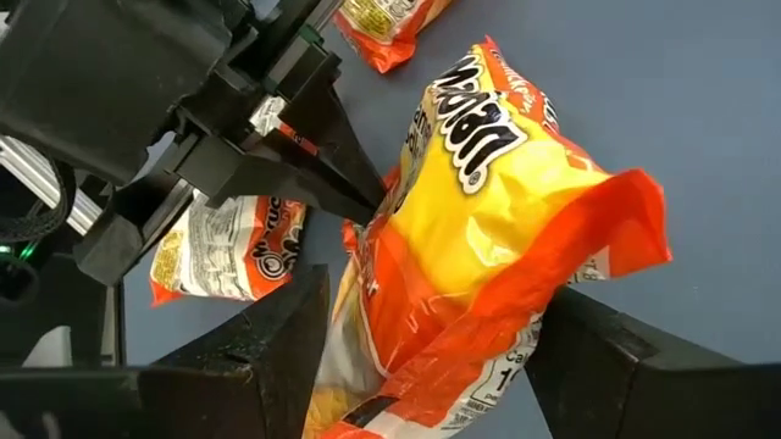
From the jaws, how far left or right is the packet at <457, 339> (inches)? right by 0.1
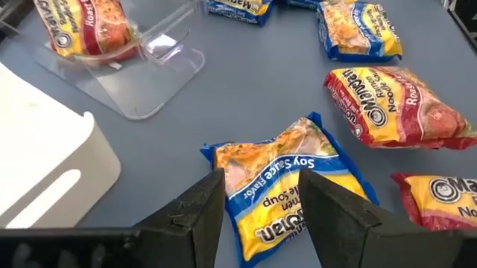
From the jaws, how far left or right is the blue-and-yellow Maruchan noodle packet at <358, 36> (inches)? right by 6.1
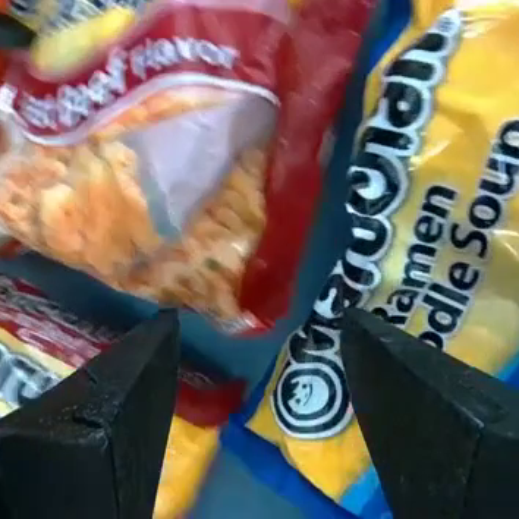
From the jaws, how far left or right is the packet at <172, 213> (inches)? left by 1.0
